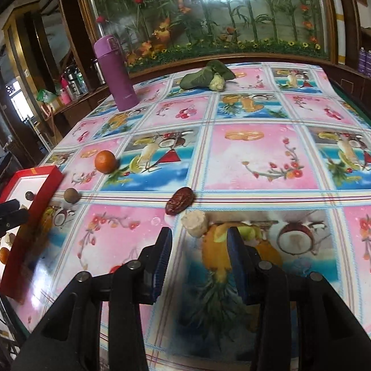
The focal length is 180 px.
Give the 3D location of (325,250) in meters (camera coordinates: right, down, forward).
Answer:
(0.114, 0.054, 0.103)

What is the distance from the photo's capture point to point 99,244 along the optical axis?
0.166m

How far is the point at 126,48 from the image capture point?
1.063 metres

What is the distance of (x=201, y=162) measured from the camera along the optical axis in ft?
0.691

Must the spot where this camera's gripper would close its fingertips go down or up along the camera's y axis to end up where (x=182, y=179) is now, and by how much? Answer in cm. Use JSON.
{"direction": "up", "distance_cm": 4.6}

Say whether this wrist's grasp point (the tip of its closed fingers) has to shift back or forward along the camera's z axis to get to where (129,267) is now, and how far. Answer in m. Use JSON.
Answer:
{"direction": "back", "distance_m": 0.051}

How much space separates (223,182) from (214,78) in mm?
300

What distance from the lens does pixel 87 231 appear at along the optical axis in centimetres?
18.1

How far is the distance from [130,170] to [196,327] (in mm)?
205

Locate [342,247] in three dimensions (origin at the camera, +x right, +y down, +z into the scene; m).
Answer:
(0.133, 0.053, 0.097)

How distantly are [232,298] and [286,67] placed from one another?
0.554 meters

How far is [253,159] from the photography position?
0.632ft

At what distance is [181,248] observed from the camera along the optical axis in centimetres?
14.3

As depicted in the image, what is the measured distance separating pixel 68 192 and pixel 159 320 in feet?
0.673

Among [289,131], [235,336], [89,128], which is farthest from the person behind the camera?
[89,128]

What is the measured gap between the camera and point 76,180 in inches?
10.45

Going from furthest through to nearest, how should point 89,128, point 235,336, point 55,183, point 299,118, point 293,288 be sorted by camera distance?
point 89,128 > point 55,183 > point 299,118 > point 235,336 > point 293,288

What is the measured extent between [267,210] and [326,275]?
81mm

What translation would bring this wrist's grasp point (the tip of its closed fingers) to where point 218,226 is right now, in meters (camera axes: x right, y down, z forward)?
(0.018, -0.003, 0.021)

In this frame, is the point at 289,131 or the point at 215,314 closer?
the point at 215,314

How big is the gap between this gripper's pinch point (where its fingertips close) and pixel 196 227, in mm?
11

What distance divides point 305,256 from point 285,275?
0.220 ft

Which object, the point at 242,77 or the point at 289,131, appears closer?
the point at 289,131

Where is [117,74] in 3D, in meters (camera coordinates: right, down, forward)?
(-0.182, -0.286, 0.364)

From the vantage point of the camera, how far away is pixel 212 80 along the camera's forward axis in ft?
1.162

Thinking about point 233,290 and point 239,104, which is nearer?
point 233,290

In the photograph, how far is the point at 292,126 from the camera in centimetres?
21.9
